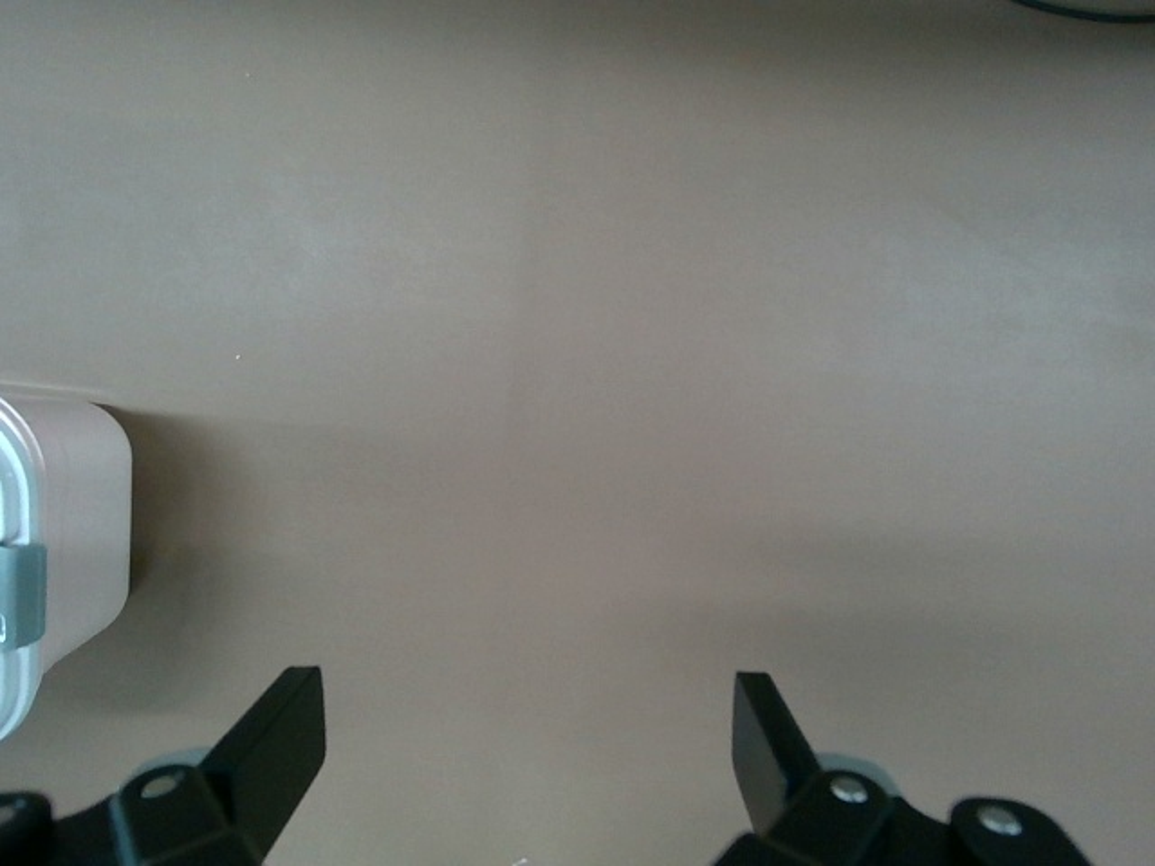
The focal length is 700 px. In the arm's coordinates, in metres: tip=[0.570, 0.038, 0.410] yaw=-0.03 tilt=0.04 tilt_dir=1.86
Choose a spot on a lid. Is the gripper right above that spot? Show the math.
Lid: at (22, 558)
Going straight down, the gripper lands at: (570, 469)
Gap right in the picture ~ -0.328 m
Gap up in the picture ~ -0.030 m
Picture right, in the arm's axes = (cos(yaw), sin(yaw)) = (cos(-0.03), sin(-0.03)) = (1.000, -0.030)
Picture up, in the arm's axes = (-sin(yaw), cos(yaw)) = (0.030, 1.000)
Move = gap right * picture right + gap up * picture up = -0.328 * (1.000, -0.030) + (-0.030) * (0.030, 1.000) = (-0.329, -0.020) m
Goal = tip + move = (0.570, 0.038) + (-0.329, -0.020) = (0.241, 0.018) m
Length of the move = sqrt((-0.329)**2 + (-0.020)**2) = 0.330 m
Lined up (within 0.02 m)? 0.330 >= 0.02, so no
